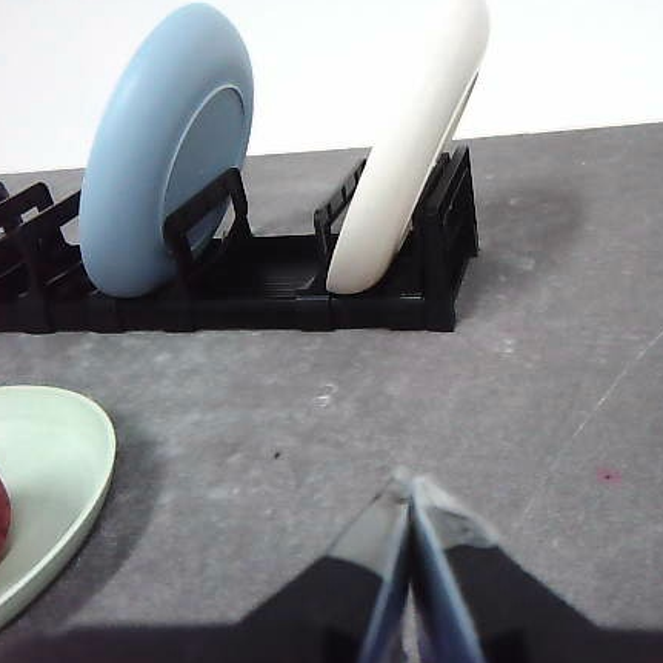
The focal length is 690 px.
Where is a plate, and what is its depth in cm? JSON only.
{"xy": [176, 122], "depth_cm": 38.9}
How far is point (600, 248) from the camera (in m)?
0.49
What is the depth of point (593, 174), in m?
0.61
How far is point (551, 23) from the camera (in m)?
0.68
